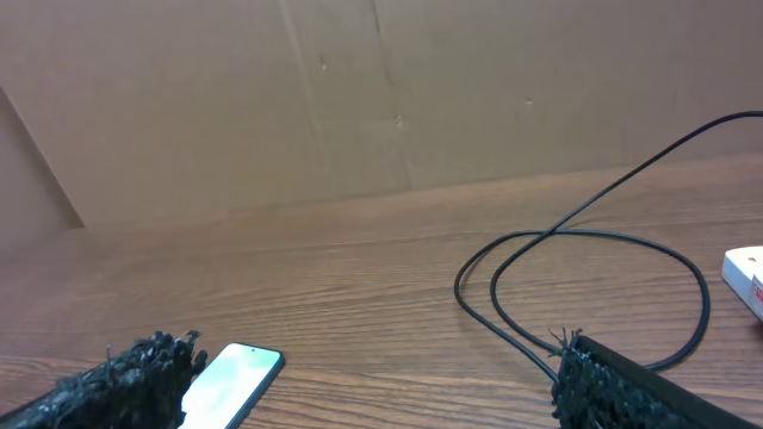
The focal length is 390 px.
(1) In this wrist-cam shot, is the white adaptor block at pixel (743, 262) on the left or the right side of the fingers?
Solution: Right.
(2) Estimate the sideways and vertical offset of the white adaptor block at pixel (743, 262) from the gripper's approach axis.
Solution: Move the gripper 28.5 centimeters to the right and 8.9 centimeters down.
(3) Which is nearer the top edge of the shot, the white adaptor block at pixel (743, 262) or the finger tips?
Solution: The white adaptor block at pixel (743, 262) is nearer the top of the shot than the finger tips.
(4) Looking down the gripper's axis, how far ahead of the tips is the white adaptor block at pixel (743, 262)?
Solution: It's 18.8 centimeters.
